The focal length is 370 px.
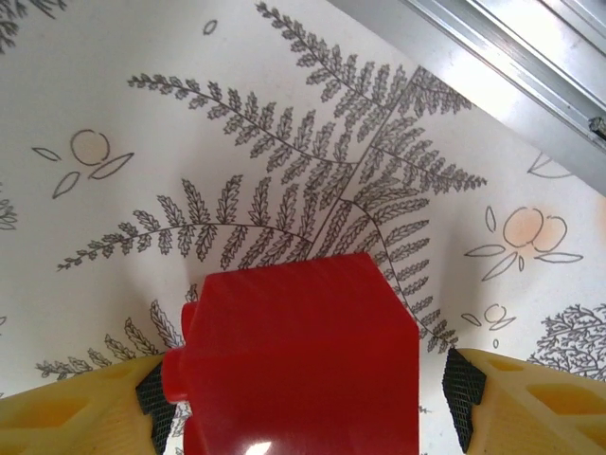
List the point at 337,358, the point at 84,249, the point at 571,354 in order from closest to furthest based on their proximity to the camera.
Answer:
the point at 337,358
the point at 84,249
the point at 571,354

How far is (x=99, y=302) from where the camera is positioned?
8.5 centimetres

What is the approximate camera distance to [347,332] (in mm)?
61

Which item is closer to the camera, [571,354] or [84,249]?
[84,249]

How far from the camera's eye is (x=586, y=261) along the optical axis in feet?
0.315

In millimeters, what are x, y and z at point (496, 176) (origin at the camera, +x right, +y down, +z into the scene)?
(44, -12, 86)

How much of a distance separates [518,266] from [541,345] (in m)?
0.028

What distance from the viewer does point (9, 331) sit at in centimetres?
8.5

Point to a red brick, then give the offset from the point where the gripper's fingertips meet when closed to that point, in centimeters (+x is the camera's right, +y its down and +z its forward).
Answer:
(303, 360), offset (-0.2, -1.4, -3.3)

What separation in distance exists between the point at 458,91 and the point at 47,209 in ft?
0.310

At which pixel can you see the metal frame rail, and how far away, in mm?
[492, 66], 85 mm

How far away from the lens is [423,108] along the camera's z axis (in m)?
0.079

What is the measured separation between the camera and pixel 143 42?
0.069 meters

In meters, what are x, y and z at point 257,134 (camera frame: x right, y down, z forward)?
(-0.010, -0.019, 0.077)

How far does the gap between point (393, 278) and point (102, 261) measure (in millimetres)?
68

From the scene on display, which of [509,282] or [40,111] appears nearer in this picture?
[40,111]

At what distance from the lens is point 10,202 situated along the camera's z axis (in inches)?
2.97

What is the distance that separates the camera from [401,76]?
0.076 metres

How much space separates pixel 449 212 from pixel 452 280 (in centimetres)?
1.8
